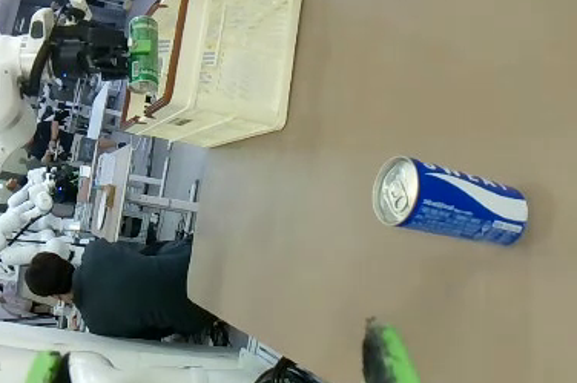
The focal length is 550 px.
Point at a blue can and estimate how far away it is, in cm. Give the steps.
Position in the image: (453, 201)
Endpoints: (444, 235), (456, 171)
Apparent span = sqrt((456 - 444)^2 + (235 - 171)^2) = 65 px
Real span: about 5.0 cm
Depth = focal length * real span / apparent span = 550 * 5.0 / 65 = 42.3 cm
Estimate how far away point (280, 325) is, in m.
0.800
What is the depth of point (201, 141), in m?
1.129
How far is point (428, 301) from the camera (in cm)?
52.2
